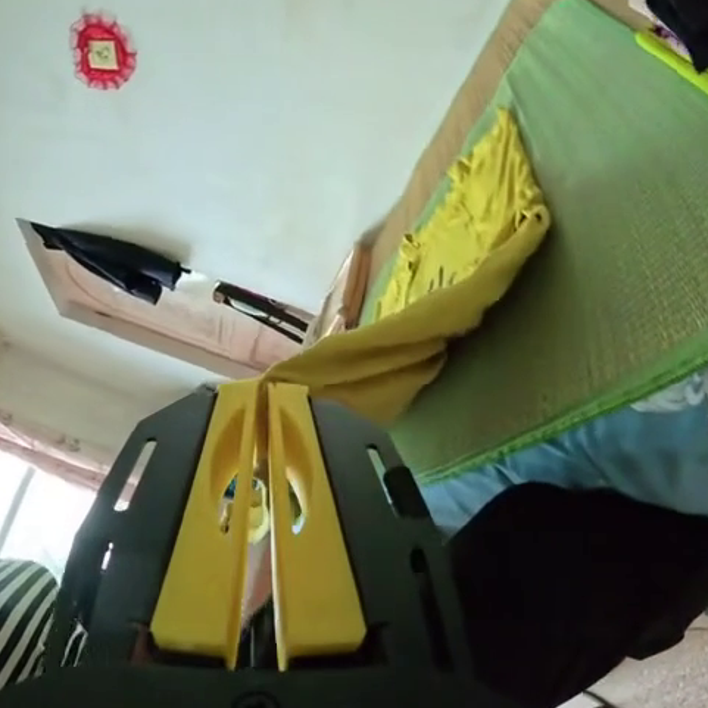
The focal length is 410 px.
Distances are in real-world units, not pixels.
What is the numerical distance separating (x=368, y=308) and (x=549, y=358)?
104.4cm

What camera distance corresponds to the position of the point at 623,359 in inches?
13.12

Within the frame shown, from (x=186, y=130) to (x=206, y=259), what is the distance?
2.566 feet

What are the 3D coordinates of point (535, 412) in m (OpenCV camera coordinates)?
(0.196, 0.058, 0.429)

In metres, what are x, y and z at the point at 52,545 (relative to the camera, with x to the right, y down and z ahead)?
(-3.131, 2.022, 3.275)

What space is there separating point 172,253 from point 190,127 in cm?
84.0

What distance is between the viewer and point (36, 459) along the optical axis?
329.4 centimetres

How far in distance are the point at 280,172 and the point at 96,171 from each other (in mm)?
944

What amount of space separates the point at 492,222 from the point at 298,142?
3.445 feet

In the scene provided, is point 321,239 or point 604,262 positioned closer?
point 604,262

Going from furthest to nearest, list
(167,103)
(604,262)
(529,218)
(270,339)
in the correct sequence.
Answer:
1. (270,339)
2. (167,103)
3. (529,218)
4. (604,262)

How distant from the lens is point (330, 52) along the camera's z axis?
1.16m

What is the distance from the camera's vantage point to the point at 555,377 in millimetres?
419

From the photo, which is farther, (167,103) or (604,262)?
(167,103)

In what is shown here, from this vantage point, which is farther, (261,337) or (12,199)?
(261,337)

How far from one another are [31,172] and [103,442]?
9.448 feet

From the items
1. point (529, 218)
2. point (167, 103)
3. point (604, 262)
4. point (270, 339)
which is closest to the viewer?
point (604, 262)

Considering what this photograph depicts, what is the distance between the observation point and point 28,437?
331.0cm

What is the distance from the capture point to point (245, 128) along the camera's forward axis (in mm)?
1431

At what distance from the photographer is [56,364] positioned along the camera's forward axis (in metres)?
3.76

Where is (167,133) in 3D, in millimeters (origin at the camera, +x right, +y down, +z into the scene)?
(-719, -934, 1465)

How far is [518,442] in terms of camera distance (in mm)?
434

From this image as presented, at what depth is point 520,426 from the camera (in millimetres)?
444
